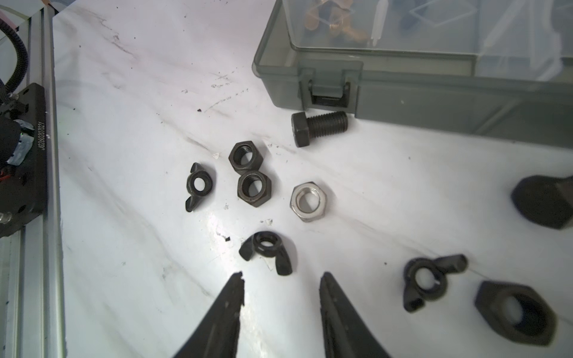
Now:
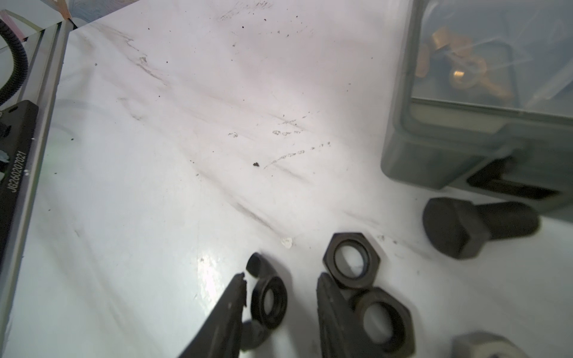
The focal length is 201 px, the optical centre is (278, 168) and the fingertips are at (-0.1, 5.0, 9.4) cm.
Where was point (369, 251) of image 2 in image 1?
[253, 150]
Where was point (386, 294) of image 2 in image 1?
[258, 172]
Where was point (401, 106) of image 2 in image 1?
[256, 56]
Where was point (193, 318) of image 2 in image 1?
[163, 203]
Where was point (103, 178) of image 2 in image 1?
[100, 133]
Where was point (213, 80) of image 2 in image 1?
[170, 49]
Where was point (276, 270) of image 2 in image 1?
[205, 169]
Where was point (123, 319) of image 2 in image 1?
[124, 209]
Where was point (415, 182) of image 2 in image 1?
[292, 108]
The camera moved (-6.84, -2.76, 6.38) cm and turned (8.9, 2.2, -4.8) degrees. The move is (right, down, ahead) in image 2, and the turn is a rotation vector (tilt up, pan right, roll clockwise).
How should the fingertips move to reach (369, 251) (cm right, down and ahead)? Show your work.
In image 1: (253, 150)
Lens distortion: small
With the camera's turn undone = (253, 150) rotated by (-8.9, -2.2, 4.8) degrees = (245, 179)
Parallax in x = 245 - 369 = -124 px
Pixels from centre = 245 - 278 = -33 px
Depth = (focal length * move right - pixels from centre * move ahead) / parallax = (201 * (-6.84) - (-33) * 6.38) / (-124) = (-1374.84 - (-210.54)) / (-124) = -1164.3 / (-124) = 9.4 cm
Right of the camera: about 4.3 cm
Down from the camera: about 3.6 cm
Offset = (right, down, depth) - fingertips = (4.3, 3.6, 9.4) - (-0.1, 5.0, 9.4) = (4.4, -1.4, 0.0) cm
If I closed now, would that point be between the fingertips? maybe
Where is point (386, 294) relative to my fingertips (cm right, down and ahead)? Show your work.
In image 1: (258, 172)
Lens distortion: small
With the camera's turn undone = (258, 172) rotated by (-8.9, -2.2, 4.8) degrees = (248, 202)
Parallax in x = 248 - 386 = -138 px
Pixels from centre = 248 - 278 = -30 px
Depth = (focal length * move right - pixels from centre * move ahead) / parallax = (201 * (-6.84) - (-30) * 6.38) / (-138) = (-1374.84 - (-191.4)) / (-138) = -1183.44 / (-138) = 8.6 cm
Right of the camera: about 4.6 cm
Down from the camera: about 5.0 cm
Offset = (right, down, depth) - fingertips = (4.6, 5.0, 8.6) - (-0.1, 5.0, 9.4) = (4.7, 0.0, -0.8) cm
If I closed now, would that point be between the fingertips? maybe
